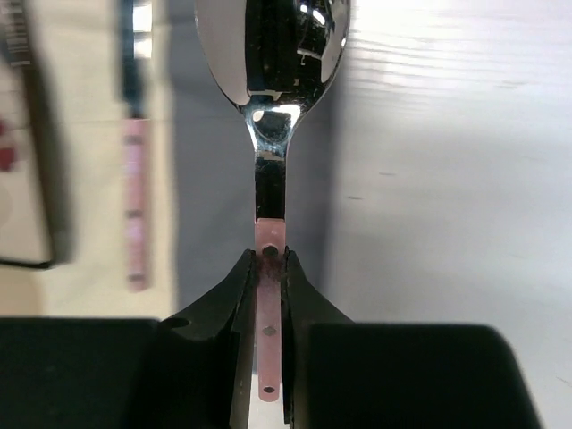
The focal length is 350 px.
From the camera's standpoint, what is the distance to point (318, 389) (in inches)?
1.18

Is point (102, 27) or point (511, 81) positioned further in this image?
point (102, 27)

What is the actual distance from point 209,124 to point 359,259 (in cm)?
11.5

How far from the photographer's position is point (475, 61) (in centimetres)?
16.3

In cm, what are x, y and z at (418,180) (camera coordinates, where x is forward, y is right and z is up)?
(18.5, 7.0, 2.1)

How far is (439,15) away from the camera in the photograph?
16.0 cm

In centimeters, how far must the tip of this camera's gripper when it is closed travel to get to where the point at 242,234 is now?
6.7

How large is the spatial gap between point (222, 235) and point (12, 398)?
0.615ft

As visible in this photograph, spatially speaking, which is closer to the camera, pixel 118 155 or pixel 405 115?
pixel 405 115

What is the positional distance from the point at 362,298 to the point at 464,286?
58 millimetres

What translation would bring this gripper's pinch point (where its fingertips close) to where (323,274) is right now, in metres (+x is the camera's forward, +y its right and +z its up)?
(0.063, 0.029, -0.017)

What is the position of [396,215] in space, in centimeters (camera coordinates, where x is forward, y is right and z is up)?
(19.3, 6.1, 0.2)

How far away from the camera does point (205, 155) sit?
0.660 ft

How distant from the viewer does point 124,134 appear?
0.676 feet

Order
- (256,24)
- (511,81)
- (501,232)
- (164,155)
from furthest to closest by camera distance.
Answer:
(164,155)
(501,232)
(511,81)
(256,24)

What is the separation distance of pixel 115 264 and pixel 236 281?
0.169 meters

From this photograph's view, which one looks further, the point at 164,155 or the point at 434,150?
the point at 164,155

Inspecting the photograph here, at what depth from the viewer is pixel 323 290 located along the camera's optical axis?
0.215 metres

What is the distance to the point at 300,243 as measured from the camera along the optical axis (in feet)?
0.682

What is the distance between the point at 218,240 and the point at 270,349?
105 mm

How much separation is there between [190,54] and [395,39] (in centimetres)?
10.4

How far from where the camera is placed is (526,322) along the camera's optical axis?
198 millimetres

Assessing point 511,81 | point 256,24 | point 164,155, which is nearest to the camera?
point 256,24

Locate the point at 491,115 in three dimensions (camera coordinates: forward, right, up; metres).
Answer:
(0.168, 0.100, 0.051)

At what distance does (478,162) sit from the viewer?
0.176 metres

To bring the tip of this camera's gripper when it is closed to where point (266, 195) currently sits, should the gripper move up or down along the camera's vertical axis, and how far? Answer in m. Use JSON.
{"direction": "up", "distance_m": 0.026}

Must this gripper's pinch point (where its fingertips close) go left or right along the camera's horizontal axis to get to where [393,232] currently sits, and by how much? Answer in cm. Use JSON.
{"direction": "right", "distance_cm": 6.7}
